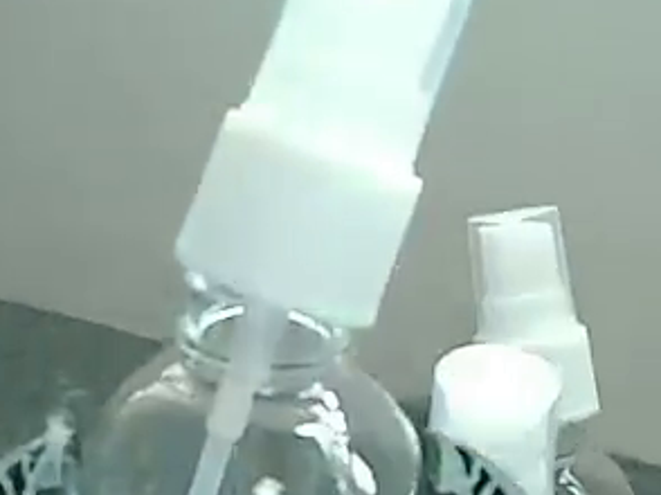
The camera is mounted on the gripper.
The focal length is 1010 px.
Measured from the camera, is pixel (340, 453) farther than pixel (12, 356)? (Y/N)
N

Say how much deeper pixel (459, 149) sits than pixel (396, 91).
About 26.7 centimetres

Which of pixel (515, 451) and pixel (88, 66) is at the front, depth-wise?
Pixel (515, 451)

